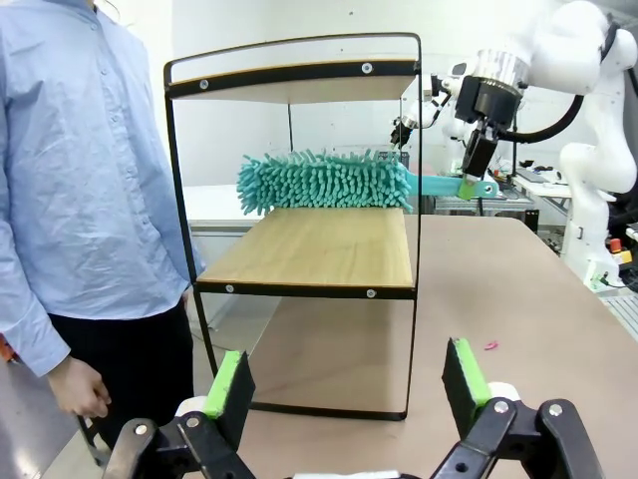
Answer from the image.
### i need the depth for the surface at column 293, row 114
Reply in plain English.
Depth: 3470 mm.

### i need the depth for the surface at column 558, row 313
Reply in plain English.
Depth: 504 mm.

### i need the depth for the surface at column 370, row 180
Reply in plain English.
Depth: 536 mm.

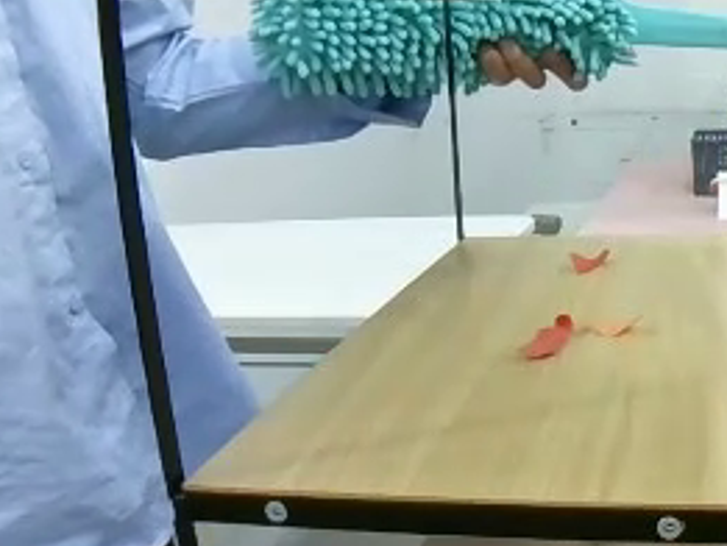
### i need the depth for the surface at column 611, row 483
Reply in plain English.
Depth: 304 mm.

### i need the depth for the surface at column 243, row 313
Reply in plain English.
Depth: 1201 mm.

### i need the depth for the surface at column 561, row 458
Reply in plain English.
Depth: 327 mm.

